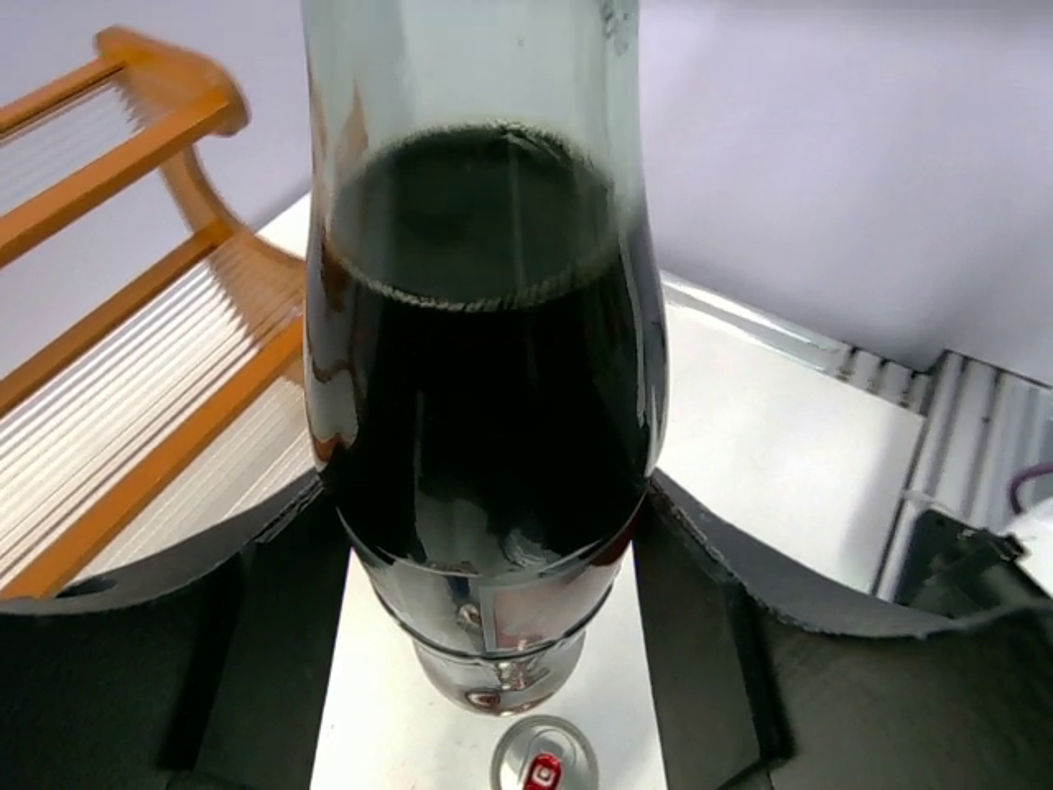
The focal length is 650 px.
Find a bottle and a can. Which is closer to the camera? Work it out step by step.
Bottle: at (484, 336), depth ≈ 8.0 cm
Can: at (543, 752), depth ≈ 30.6 cm
Compare the depths: 8.0 < 30.6
Answer: bottle
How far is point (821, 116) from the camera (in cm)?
53.0
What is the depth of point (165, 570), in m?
0.083
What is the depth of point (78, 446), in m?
0.528
